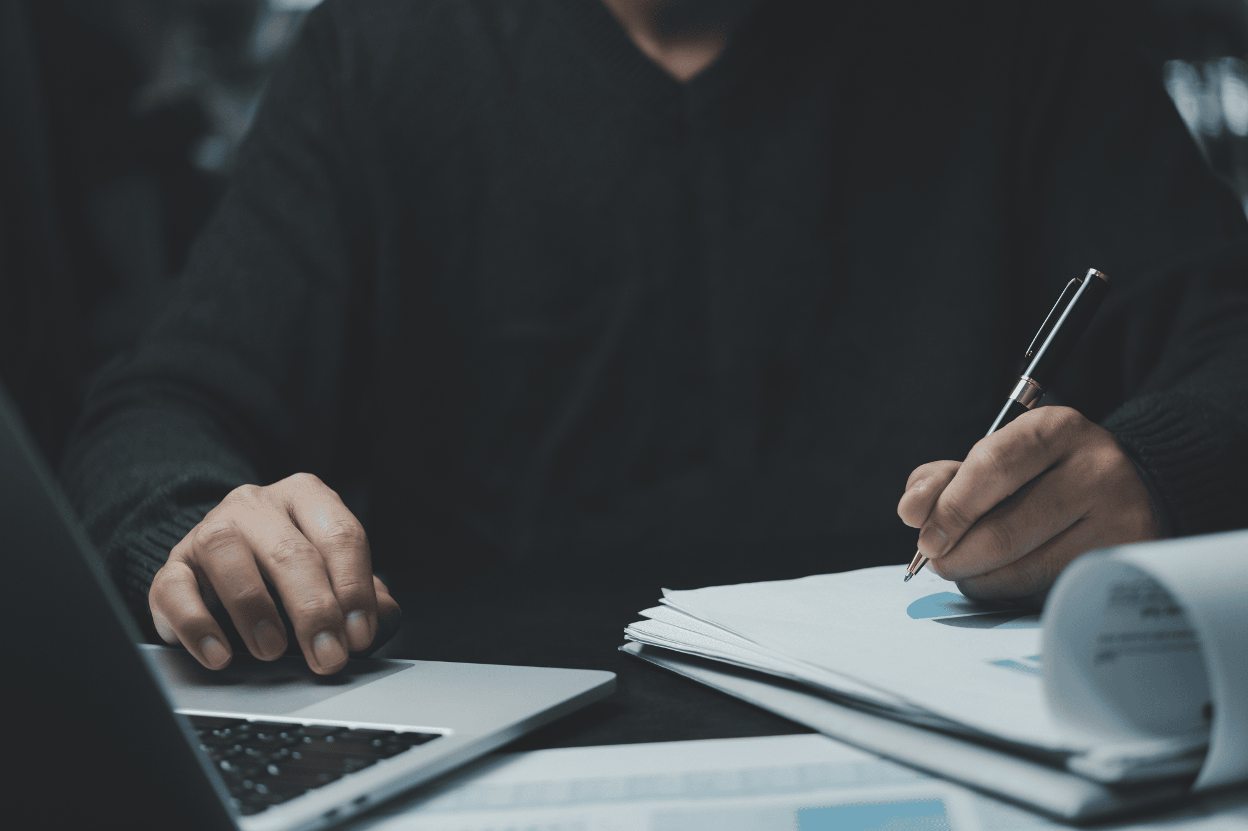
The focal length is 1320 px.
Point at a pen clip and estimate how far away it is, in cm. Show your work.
Location: (1053, 315)
Edges: (1026, 357), (1078, 277)
Size in the image = √((1078 − 1026)² + (357 − 277)²) = 95 px
True size ≈ 4.0 cm
Depth = focal length × true size / size in the image = 1320 × 4.0 / 95 = 55.6 cm
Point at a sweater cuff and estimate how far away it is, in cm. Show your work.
Location: (150, 559)
Edges: (126, 604), (183, 505)
Size in the image = √((183 − 126)² + (604 − 505)²) = 114 px
True size ≈ 5.1 cm
Depth = focal length × true size / size in the image = 1320 × 5.1 / 114 = 59.1 cm
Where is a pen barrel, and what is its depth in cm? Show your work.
Location: (1067, 329)
Edges: (1034, 382), (1102, 274)
Size in the image = √((1102 − 1034)² + (382 − 274)²) = 128 px
True size ≈ 5.2 cm
Depth = focal length × true size / size in the image = 1320 × 5.2 / 128 = 53.6 cm
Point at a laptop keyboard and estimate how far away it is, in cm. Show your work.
Location: (291, 755)
Edges: (208, 757), (438, 735)
Size in the image = √((438 − 208)² + (757 − 735)²) = 231 px
True size ≈ 7.2 cm
Depth = focal length × true size / size in the image = 1320 × 7.2 / 231 = 41.1 cm
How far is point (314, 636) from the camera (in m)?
0.477
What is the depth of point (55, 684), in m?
0.344
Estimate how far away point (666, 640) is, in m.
0.500
